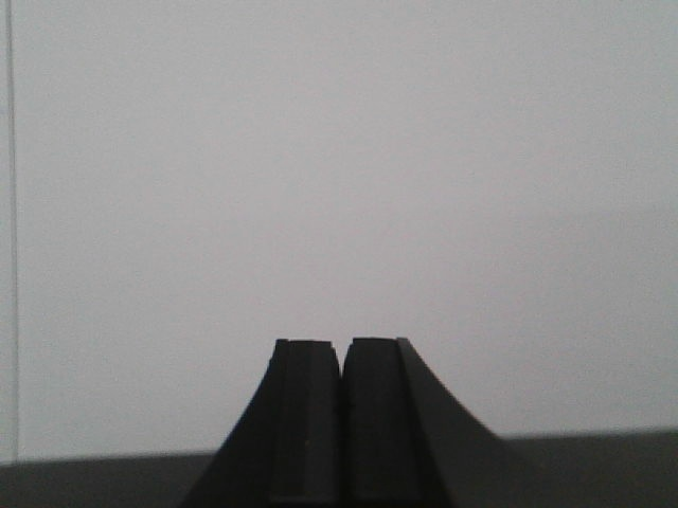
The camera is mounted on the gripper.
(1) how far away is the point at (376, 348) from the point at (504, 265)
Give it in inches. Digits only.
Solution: 35.4
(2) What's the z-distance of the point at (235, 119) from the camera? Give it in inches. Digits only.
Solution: 36.4
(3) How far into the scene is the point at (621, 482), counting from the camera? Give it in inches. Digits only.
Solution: 27.1
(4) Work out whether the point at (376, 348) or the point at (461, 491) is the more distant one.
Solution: point at (376, 348)
